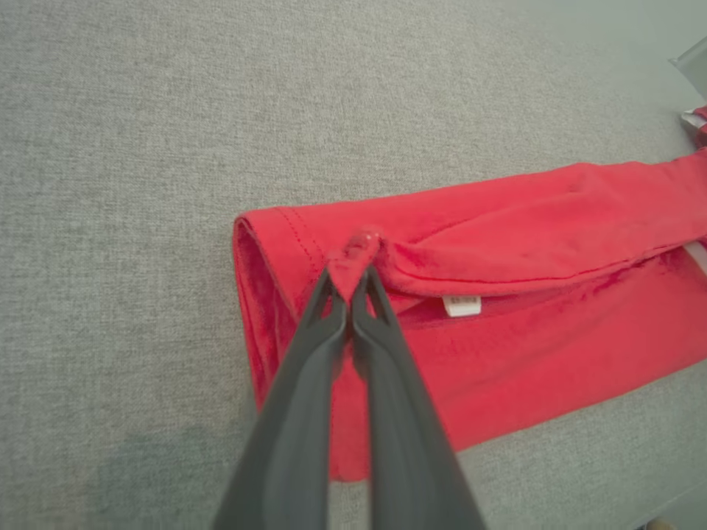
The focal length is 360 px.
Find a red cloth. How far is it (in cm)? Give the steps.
Pixel: (554, 241)
Edge pixels: (503, 178), (555, 416)
Size in the image = √((555 - 503)² + (416 - 178)²) = 244 px
Physical size ≈ 13.1 cm
Depth = focal length × physical size / size in the image = 360 × 13.1 / 244 = 19.3 cm
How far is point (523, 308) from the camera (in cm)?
18.5
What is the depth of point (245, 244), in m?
0.14
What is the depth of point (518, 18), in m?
0.33
